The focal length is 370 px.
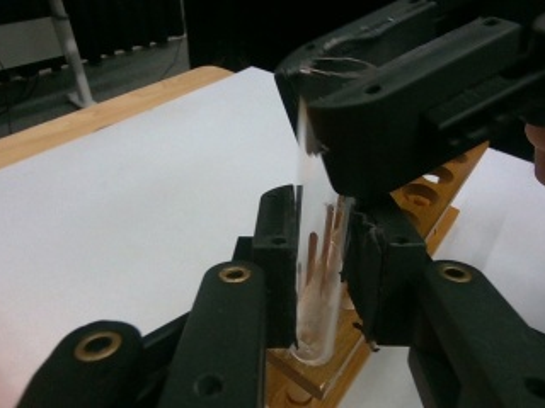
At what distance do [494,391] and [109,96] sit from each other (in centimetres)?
203.0

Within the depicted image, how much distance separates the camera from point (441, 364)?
6.6 centimetres

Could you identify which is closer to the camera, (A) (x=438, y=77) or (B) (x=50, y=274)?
(A) (x=438, y=77)

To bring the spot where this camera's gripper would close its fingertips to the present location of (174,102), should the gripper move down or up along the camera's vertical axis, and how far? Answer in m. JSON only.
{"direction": "up", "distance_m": 0.140}

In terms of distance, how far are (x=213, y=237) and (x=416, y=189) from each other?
163mm

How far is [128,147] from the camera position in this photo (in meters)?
0.40

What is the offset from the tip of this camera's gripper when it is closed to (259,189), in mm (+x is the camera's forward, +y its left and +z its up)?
(246, 27, 21)

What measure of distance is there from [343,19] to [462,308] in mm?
1079

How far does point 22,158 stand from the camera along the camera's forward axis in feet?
1.34

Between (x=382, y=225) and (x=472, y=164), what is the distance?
215mm

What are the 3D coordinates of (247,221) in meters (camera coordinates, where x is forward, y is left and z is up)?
(0.321, 0.021, -0.016)

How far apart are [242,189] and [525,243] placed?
0.26m

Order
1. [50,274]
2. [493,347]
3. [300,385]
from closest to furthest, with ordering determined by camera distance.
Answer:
1. [493,347]
2. [300,385]
3. [50,274]

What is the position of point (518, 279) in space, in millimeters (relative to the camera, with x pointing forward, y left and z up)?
(284, -196, -60)

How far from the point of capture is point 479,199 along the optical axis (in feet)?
1.18

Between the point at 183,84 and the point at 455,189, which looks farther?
the point at 183,84

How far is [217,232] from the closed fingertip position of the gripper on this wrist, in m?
0.21

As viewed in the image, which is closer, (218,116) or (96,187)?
(96,187)

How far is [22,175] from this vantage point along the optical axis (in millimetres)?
356

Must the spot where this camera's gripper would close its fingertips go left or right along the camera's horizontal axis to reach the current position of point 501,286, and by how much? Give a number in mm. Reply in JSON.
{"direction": "right", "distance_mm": 163}

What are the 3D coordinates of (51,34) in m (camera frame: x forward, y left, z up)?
(1.511, 0.888, 0.684)

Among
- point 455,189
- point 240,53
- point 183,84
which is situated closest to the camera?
point 455,189

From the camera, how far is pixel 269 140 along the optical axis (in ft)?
1.40

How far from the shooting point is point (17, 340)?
0.23m

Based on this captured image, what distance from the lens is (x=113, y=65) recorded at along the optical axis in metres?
2.12

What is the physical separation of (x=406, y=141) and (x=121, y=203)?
0.31 metres

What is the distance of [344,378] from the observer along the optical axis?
20.6 centimetres
